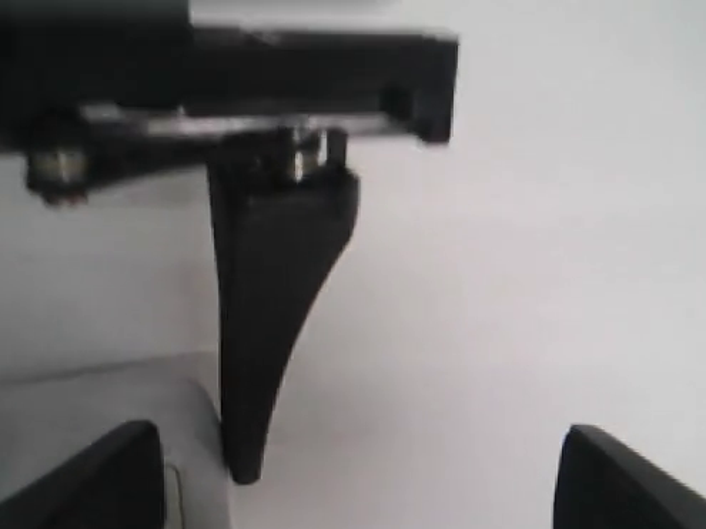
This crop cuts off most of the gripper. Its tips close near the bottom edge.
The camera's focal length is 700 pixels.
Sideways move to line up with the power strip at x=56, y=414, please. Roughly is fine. 7 cm left.
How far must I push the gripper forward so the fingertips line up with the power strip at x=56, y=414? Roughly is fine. Approx. 5 cm.
